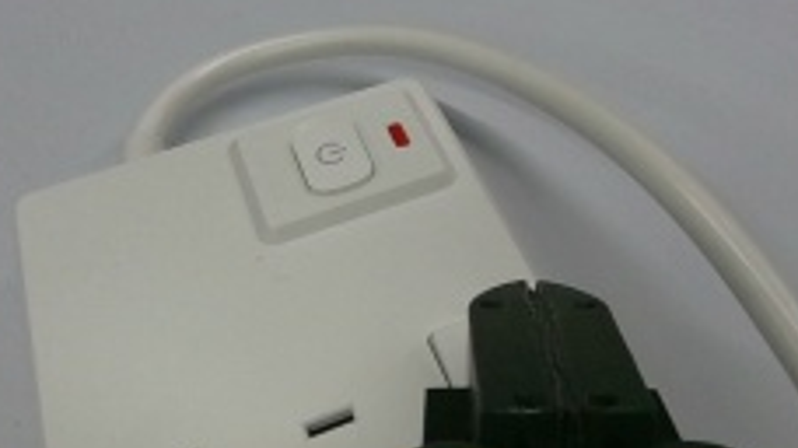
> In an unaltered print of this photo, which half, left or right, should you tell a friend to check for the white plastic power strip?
left
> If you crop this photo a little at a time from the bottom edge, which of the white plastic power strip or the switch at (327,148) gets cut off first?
the white plastic power strip
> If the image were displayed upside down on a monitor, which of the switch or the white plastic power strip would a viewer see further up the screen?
the white plastic power strip
